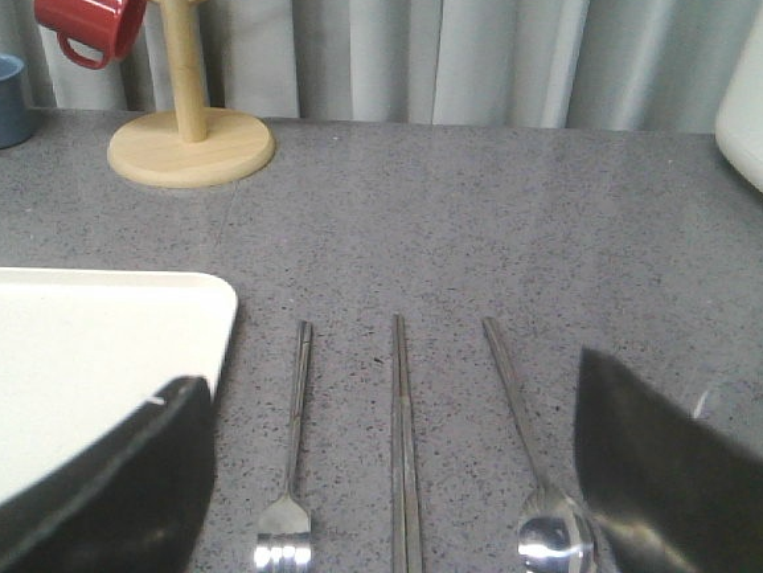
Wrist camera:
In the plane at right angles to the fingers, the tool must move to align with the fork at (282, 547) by 2.0 in left and 6.2 in down.
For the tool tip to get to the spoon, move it 3.0 in right, 6.8 in down and 5.9 in forward.
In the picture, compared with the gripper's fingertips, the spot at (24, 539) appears lower.
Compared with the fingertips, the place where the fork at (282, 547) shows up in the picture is lower.
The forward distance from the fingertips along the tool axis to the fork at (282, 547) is 4.9 in.
